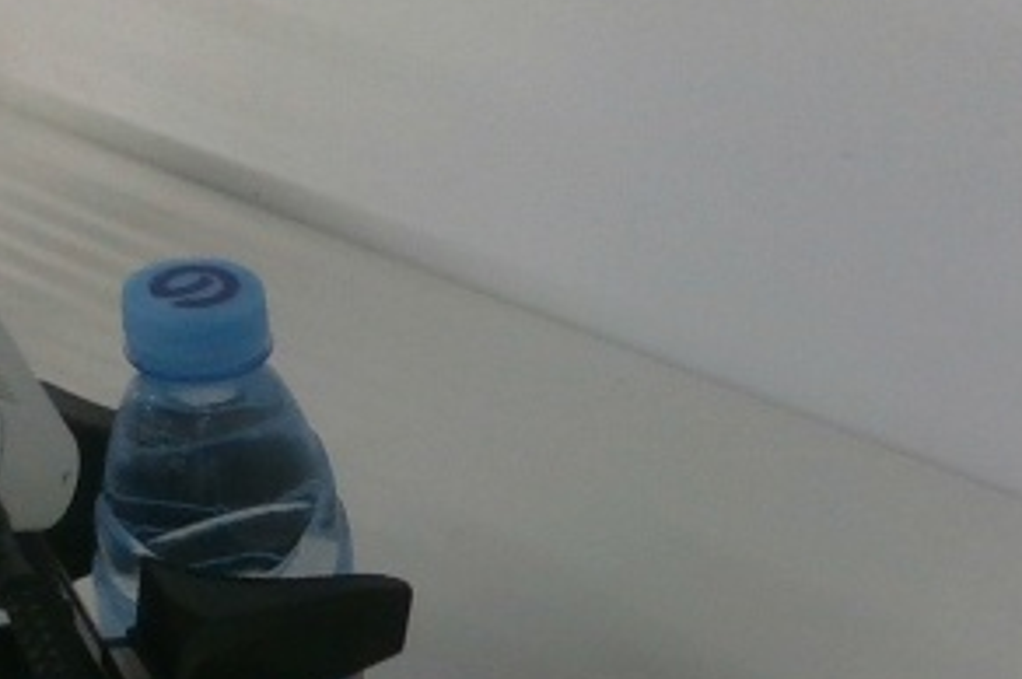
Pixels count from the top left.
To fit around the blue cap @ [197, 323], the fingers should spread 3 cm.
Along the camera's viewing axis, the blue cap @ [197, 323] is 34 cm out.
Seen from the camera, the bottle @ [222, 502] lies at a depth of 36 cm.
